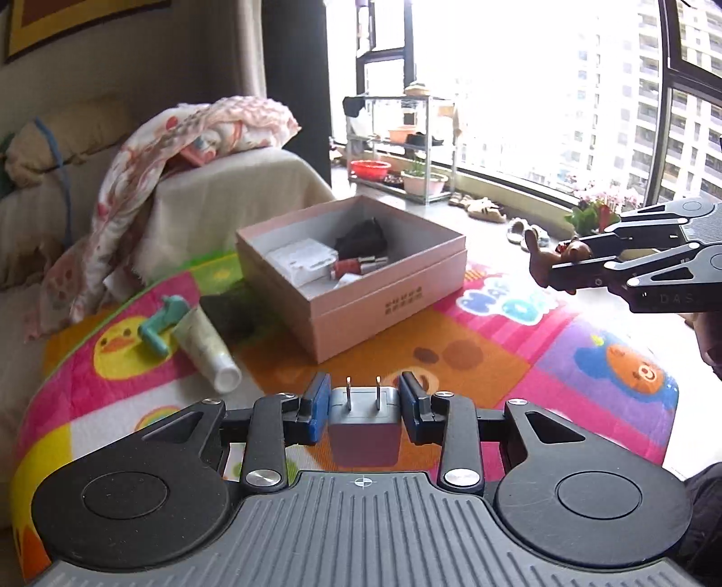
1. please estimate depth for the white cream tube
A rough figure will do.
Maybe 28 centimetres.
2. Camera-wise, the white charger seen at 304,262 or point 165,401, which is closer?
Point 165,401 is closer.
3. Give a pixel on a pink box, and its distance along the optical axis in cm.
384,311, 32 centimetres
